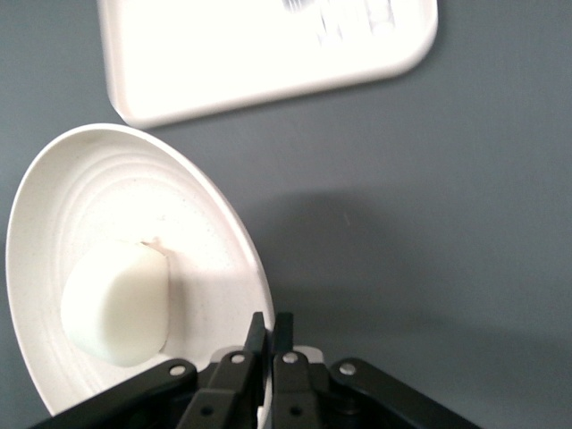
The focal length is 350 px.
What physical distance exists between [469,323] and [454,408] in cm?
7.1

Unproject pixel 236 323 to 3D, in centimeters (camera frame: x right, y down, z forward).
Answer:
(-2.8, 5.8, 18.6)

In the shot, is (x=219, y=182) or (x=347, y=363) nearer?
(x=347, y=363)

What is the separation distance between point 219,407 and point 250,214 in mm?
235

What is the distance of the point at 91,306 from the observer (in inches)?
7.45

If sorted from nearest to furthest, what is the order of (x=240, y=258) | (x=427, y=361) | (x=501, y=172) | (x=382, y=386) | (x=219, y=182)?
(x=382, y=386) < (x=240, y=258) < (x=501, y=172) < (x=427, y=361) < (x=219, y=182)

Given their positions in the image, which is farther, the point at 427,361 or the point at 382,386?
the point at 427,361

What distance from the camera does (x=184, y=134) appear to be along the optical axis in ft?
1.108

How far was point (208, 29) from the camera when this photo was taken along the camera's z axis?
1.034 feet

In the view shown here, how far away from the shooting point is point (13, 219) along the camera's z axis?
22.3 centimetres

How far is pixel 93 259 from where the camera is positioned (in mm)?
203

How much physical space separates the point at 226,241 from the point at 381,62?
0.606ft

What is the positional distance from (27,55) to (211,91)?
0.874ft

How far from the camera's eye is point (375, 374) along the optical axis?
0.358 feet

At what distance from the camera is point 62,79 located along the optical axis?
0.391m

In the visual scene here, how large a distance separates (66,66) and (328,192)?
33.5 cm

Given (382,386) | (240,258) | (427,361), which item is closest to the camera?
(382,386)

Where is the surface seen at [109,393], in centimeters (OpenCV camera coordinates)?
(-5.3, 5.3, 10.2)

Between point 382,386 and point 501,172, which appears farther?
point 501,172

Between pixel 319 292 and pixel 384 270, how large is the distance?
0.059 m

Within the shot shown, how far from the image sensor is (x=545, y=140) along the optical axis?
0.766 feet

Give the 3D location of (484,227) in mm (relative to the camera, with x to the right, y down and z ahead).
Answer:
(143, 8, 251)

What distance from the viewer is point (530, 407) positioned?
0.816 ft
